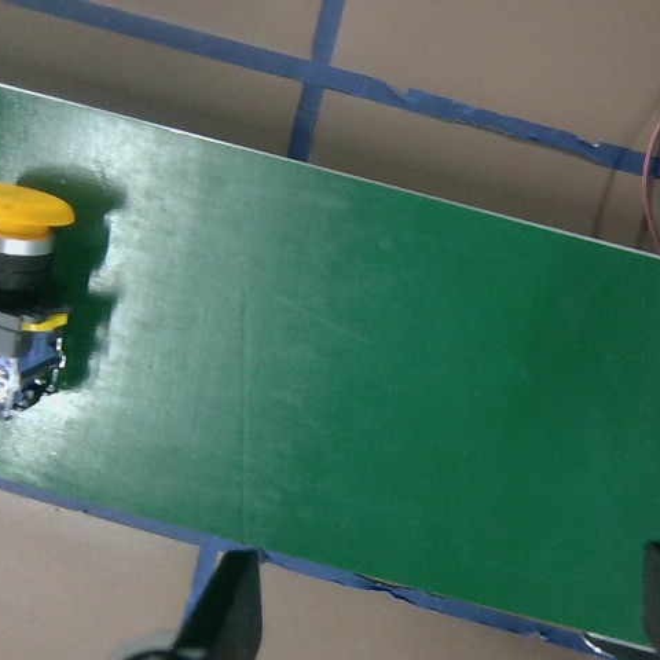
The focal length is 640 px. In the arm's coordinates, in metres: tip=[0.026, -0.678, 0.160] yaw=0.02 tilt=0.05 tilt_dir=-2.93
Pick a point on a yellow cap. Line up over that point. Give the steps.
Yellow cap: pixel (4, 209)
Spot straight below the gripper: (442, 453)
Offset right in the picture ≈ -0.146 m
Offset up in the picture ≈ 0.094 m
Picture right, in the arm's axes = (cos(yaw), sin(yaw)) = (cos(0.02), sin(0.02)) = (1.000, 0.020)
Picture up, in the arm's axes = (-sin(yaw), cos(yaw)) = (-0.020, 1.000)
Move = offset right × picture right + offset up × picture up = -0.146 × (1.000, 0.020) + 0.094 × (-0.020, 1.000) = (-0.148, 0.091) m
New position = tip + move = (0.026, -0.678) + (-0.148, 0.091) = (-0.122, -0.587) m
Length of the move = √((-0.148)² + 0.091²) = 0.174 m
Lined up before the move (within 0.02 m)? 0.174 ≥ 0.02, so no
